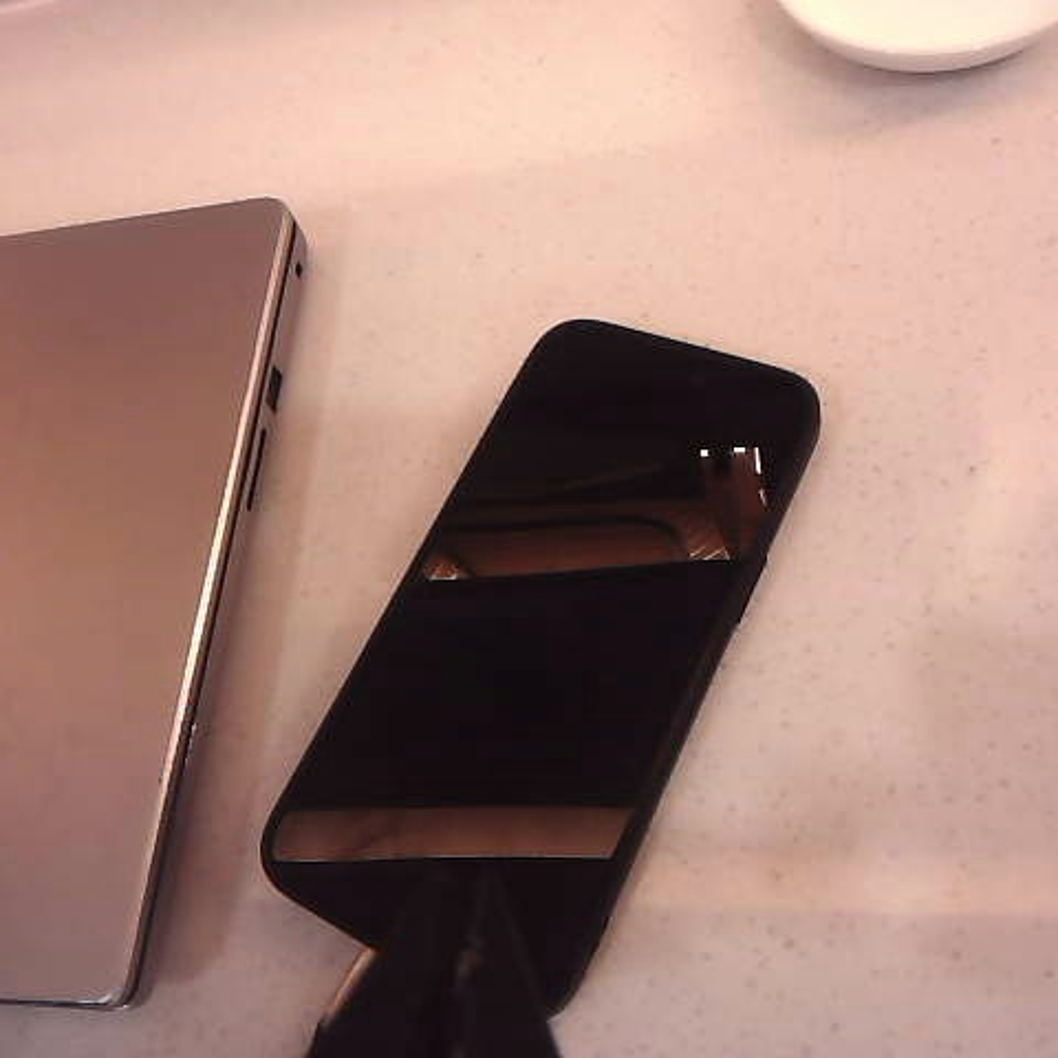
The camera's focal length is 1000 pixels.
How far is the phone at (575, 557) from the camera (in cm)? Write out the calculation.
Real span: about 14.5 cm
Endpoints: (437, 872), (671, 339)
Span in the image = sqrt((671 - 437)^2 + (872 - 339)^2) = 582 px
Depth = focal length * real span / span in the image = 1000 * 14.5 / 582 = 24.9 cm
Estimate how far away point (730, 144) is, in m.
0.31
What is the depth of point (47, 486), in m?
0.28
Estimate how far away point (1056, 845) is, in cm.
20.3
